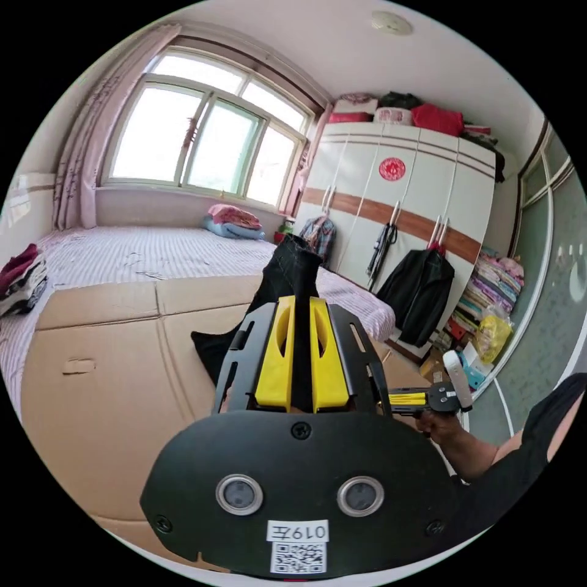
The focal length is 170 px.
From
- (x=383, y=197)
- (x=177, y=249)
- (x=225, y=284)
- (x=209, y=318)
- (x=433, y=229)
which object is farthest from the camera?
(x=383, y=197)

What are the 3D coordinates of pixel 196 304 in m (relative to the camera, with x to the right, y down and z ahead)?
(-0.406, 0.027, 0.621)

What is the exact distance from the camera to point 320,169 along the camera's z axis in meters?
2.584

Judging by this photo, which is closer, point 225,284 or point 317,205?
point 225,284

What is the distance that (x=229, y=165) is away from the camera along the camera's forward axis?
2302 mm

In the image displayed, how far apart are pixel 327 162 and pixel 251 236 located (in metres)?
1.960

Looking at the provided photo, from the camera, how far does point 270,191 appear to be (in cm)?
309.4

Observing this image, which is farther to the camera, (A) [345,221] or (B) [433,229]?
(A) [345,221]

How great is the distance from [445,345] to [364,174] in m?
2.723

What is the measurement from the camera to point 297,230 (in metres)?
3.005

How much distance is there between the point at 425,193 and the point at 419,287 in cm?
122.4

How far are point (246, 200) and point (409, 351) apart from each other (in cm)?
355.3

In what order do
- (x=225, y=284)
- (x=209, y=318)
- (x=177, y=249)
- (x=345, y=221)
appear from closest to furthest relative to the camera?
(x=209, y=318) → (x=225, y=284) → (x=177, y=249) → (x=345, y=221)

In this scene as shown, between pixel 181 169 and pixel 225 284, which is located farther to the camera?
pixel 181 169

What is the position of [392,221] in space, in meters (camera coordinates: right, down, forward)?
(1.240, -0.992, 1.932)

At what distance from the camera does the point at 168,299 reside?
57.7 cm

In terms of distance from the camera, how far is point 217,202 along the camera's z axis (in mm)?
2191

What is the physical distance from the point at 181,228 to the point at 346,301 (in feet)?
7.235

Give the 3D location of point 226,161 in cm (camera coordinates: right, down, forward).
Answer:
(-120.7, -229.3, 222.5)

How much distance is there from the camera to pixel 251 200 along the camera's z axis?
9.373 ft

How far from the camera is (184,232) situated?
1716 mm

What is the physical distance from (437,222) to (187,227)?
3.271m

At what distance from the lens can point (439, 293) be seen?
155.7 cm
